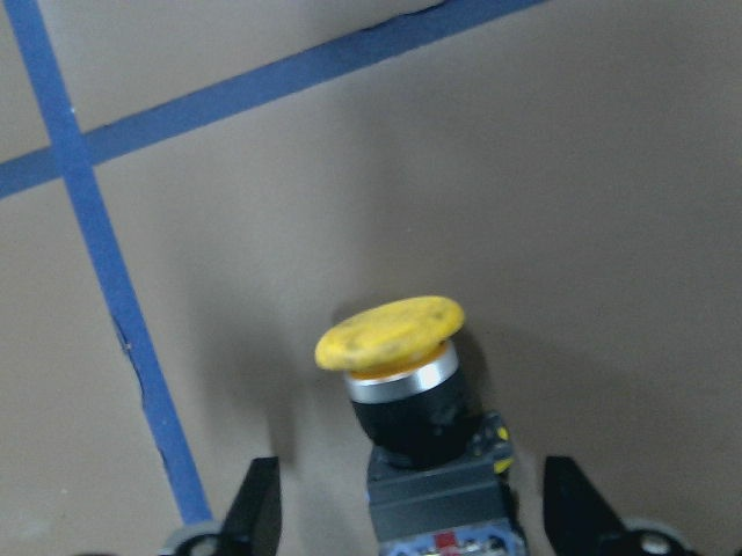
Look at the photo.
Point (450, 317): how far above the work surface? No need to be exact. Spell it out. Twenty-four millimetres
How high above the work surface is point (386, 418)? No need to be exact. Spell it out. Thirty millimetres
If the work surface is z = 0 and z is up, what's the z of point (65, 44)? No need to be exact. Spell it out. Zero millimetres
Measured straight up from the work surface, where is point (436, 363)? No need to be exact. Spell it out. Twenty-nine millimetres
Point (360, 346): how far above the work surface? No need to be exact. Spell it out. Thirty-two millimetres
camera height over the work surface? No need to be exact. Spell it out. One hundred fifty-three millimetres
